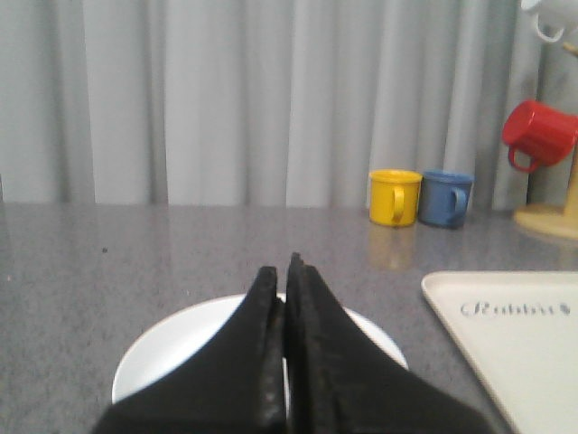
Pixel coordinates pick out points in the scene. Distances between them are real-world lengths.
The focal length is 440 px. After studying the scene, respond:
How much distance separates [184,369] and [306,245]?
0.489 m

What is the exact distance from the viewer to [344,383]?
0.066 m

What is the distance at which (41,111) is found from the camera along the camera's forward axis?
2.256ft

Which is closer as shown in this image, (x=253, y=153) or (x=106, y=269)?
(x=106, y=269)

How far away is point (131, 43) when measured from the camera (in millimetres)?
672

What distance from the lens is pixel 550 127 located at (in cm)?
61.5

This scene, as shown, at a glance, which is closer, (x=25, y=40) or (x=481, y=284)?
(x=481, y=284)

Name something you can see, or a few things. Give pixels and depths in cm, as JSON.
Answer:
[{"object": "tray", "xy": [514, 344], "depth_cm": 33.9}, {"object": "round white plate", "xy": [172, 349], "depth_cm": 31.5}]

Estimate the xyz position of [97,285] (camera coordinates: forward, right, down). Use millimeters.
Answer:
(437, -189, 86)

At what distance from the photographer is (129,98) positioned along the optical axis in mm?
689

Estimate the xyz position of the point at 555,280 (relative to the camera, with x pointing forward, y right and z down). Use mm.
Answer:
(438, 261, 82)

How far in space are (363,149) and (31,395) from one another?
0.577 metres

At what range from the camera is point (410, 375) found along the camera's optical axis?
0.071 meters

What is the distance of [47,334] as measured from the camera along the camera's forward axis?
0.350 m

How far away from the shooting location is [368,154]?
74.2 centimetres

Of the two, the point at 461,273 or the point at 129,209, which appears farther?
the point at 129,209

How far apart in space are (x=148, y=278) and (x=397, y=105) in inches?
18.61

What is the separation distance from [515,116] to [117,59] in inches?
23.60
